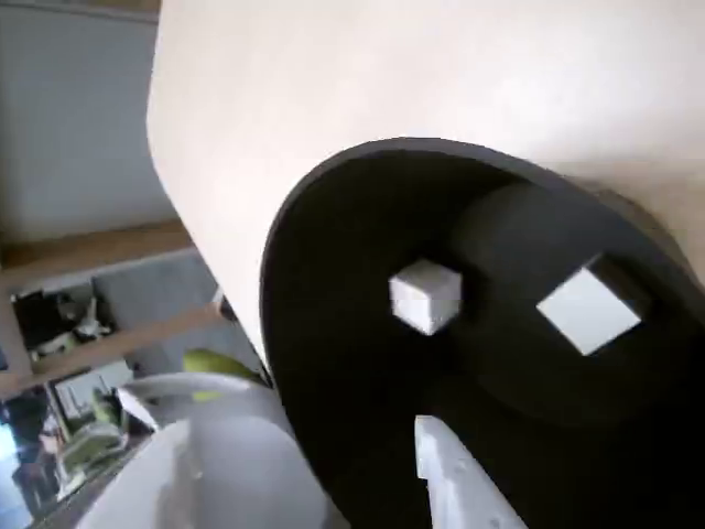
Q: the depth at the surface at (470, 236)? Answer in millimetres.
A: 177 mm
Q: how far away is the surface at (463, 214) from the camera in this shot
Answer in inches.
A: 6.9 in
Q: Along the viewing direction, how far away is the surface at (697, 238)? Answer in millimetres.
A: 128 mm
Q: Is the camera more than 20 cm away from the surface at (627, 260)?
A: Nope
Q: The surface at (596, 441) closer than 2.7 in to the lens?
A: Nope
